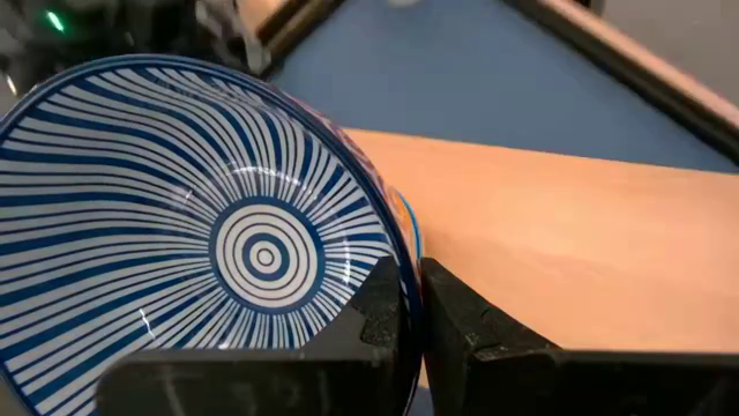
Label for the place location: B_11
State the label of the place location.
B_11
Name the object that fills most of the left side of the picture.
A bowl
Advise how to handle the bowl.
Hold it firmly but gently by the rim and keep it steady so it doesn't slip or knock against anything.
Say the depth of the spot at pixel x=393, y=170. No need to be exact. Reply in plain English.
Close to 13 in.
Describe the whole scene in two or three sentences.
A patterned bowl is at the left, with its rim between the dark jaws of a gripper. Behind it are a flat peach-coloured surface and a blue-grey area with dark-edged borders. A small green light glows among dark, blurry objects in the upper left corner.
